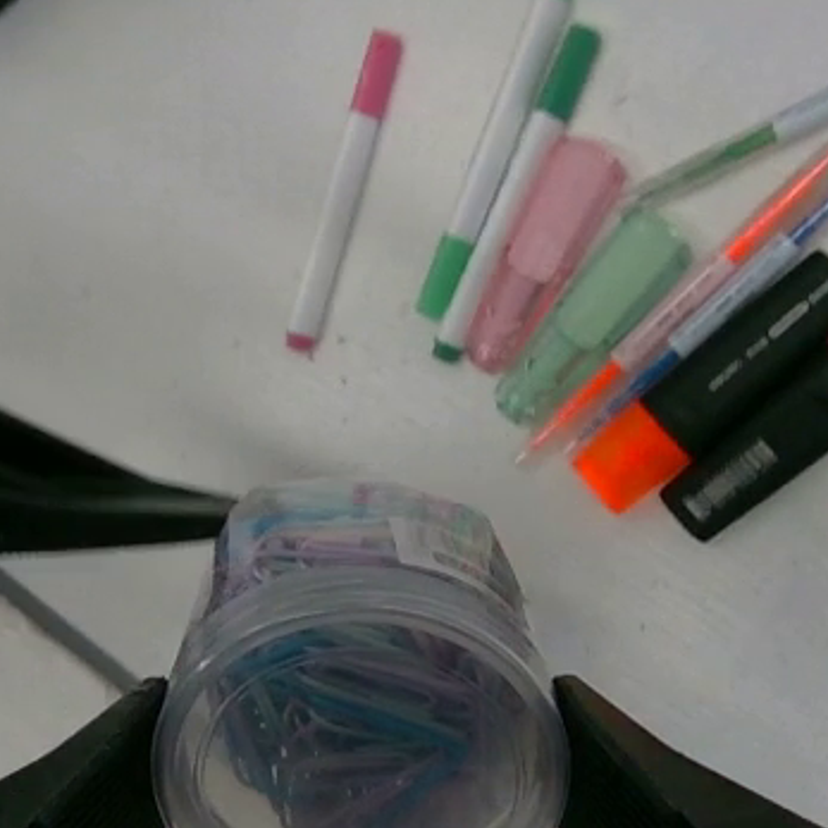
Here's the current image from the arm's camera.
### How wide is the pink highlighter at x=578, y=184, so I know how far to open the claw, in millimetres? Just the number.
25

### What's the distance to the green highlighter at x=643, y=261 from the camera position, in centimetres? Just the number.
31.4

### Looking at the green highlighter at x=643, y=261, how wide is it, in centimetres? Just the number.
2.4

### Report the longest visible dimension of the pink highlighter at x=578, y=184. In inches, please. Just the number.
3.4

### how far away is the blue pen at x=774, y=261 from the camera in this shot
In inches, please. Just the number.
11.9

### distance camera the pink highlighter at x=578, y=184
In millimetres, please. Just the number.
320

